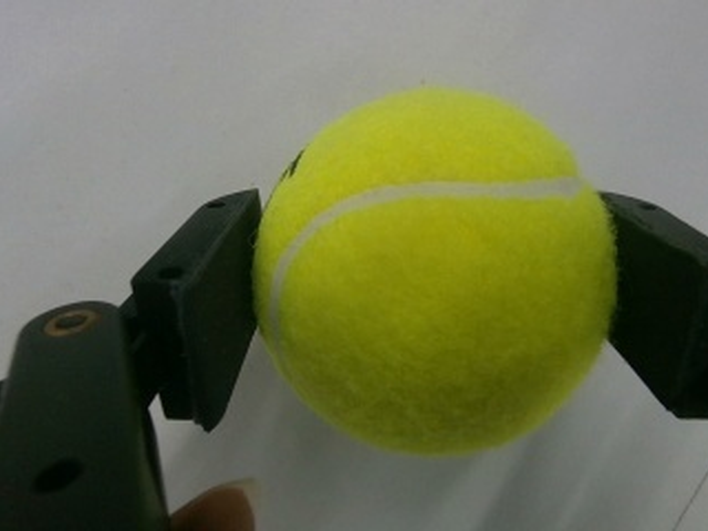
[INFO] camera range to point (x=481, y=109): 8 centimeters
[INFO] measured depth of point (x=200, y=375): 8 centimeters
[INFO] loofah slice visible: false
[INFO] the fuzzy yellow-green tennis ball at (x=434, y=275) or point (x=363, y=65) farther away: point (x=363, y=65)
